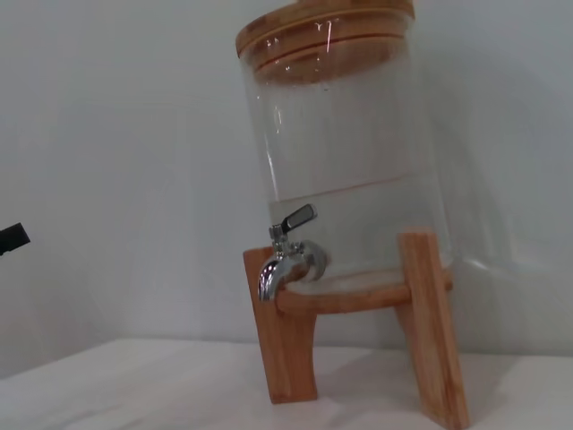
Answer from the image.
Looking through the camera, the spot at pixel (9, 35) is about 1012 mm away.
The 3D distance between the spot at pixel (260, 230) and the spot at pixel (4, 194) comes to 706 mm.
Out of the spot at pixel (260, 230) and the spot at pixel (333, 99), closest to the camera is the spot at pixel (333, 99).
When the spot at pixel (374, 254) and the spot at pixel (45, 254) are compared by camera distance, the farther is the spot at pixel (45, 254).
